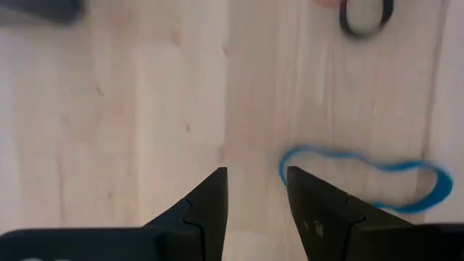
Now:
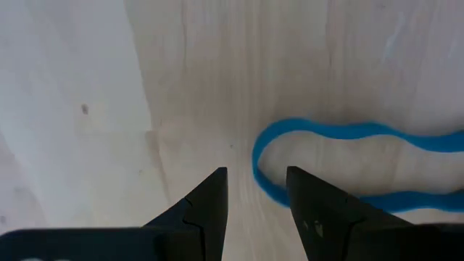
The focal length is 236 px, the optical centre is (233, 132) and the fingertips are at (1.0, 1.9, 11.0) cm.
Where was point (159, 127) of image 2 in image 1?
[226, 145]
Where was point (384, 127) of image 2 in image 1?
[358, 155]
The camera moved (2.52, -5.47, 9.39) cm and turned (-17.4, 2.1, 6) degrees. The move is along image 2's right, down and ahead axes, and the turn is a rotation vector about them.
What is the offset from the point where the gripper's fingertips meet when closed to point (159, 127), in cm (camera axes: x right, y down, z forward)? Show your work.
Same point in image 1: (226, 145)
Lens distortion: small
Corrected for the turn = (226, 145) rotated by (17.4, -2.1, -6) degrees = (215, 73)
Disparity in x = 215 − 159 = 56 px
Pixels from centre = 215 − 233 = -18 px
Depth = (focal length × move right − pixels from centre × move ahead) / disparity = (236 × 2.52 − (-18) × 9.39) / 56 = (594.72 − (-169.02)) / 56 = 763.74 / 56 = 13.6 cm
Right of the camera = (x − centre x) × depth / focal length = (159 − 233) × 13.6 / 236 = -4.3 cm
Down from the camera = (y − centre y) × depth / focal length = (127 − 132) × 13.6 / 236 = -0.3 cm
Offset = (right, down, depth) − fingertips = (-4.3, -0.3, 13.6) − (1.0, 1.9, 11.0) = (-5.3, -2.2, 2.6) cm
Between the fingers? no
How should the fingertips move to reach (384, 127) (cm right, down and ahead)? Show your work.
Same point in image 1: (358, 155)
Lens distortion: small
Corrected for the turn = (358, 155) rotated by (17.4, -2.1, -6) degrees = (348, 70)
Disparity in y = 70 − 127 = -57 px
Pixels from centre = 70 − 132 = -62 px
Depth = (focal length × move down − pixels from centre × move ahead) / disparity = (236 × (-5.47) − (-62) × 9.39) / (-57) = (-1290.92 − (-582.18)) / (-57) = -708.74 / (-57) = 12.4 cm
Right of the camera = (x − centre x) × depth / focal length = (384 − 233) × 12.4 / 236 = 7.9 cm
Down from the camera = (y − centre y) × depth / focal length = (127 − 132) × 12.4 / 236 = -0.3 cm
Offset = (right, down, depth) − fingertips = (7.9, -0.3, 12.4) − (1.0, 1.9, 11.0) = (6.9, -2.2, 1.4) cm
Between the fingers? no
